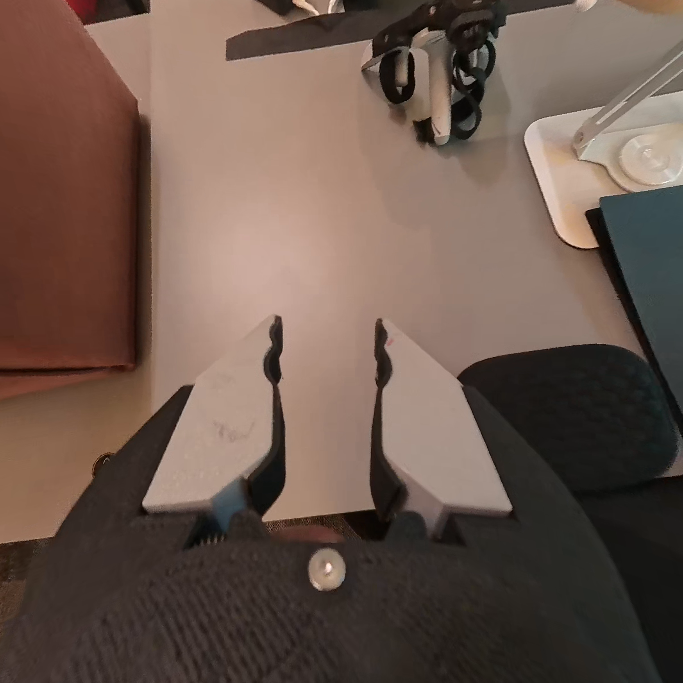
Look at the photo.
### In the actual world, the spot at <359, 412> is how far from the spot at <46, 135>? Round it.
Estimated: 15 in.

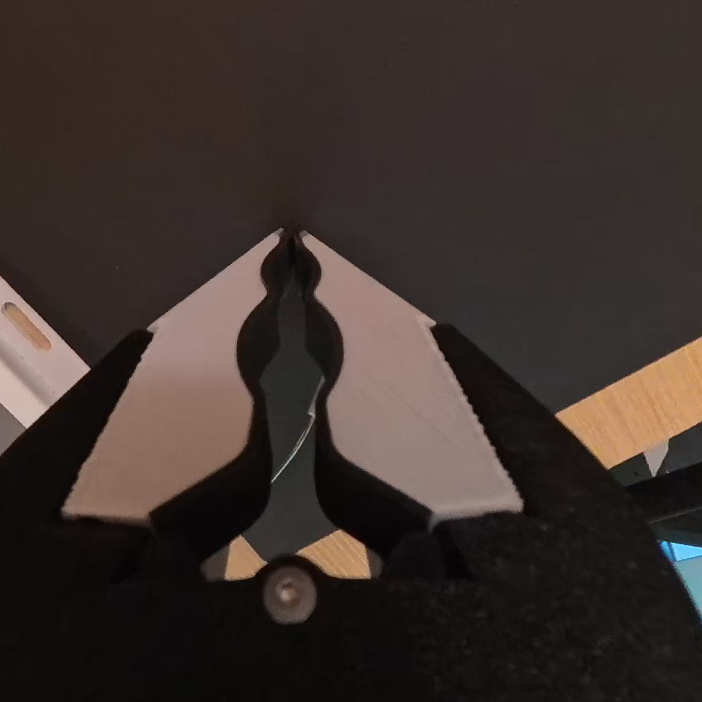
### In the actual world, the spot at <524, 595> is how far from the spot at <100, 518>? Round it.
Estimated: 2 in.

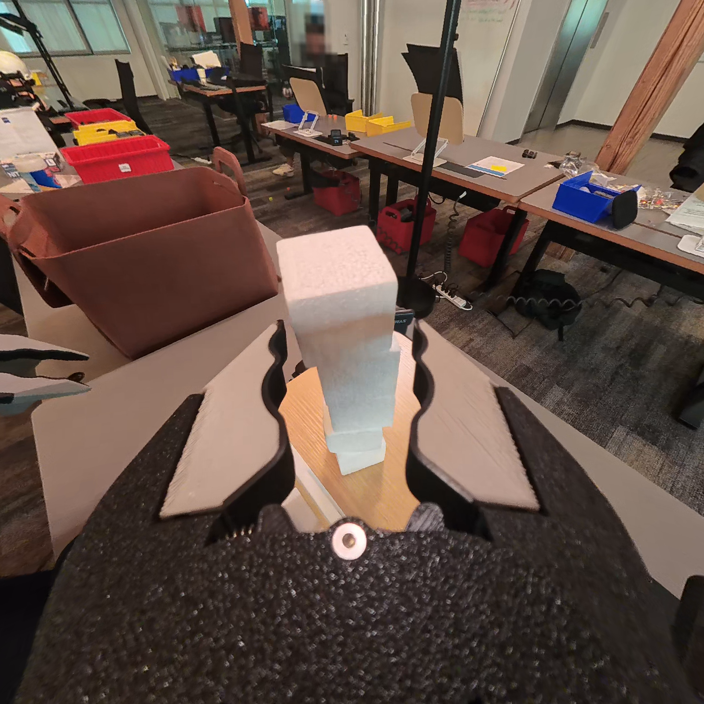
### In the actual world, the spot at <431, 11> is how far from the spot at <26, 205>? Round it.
Estimated: 217 in.

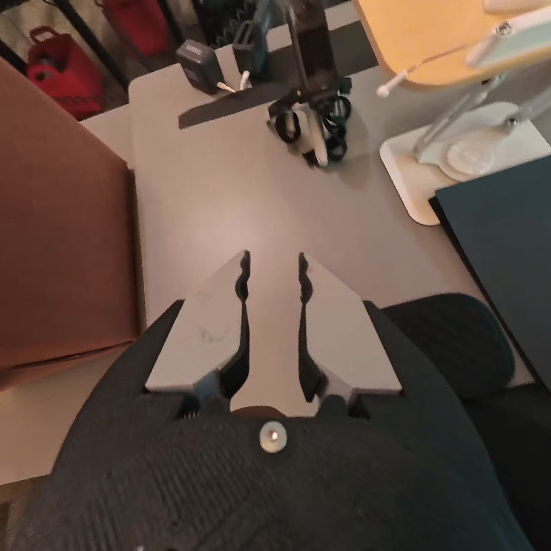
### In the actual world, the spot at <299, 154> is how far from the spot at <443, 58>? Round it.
Estimated: 9 in.

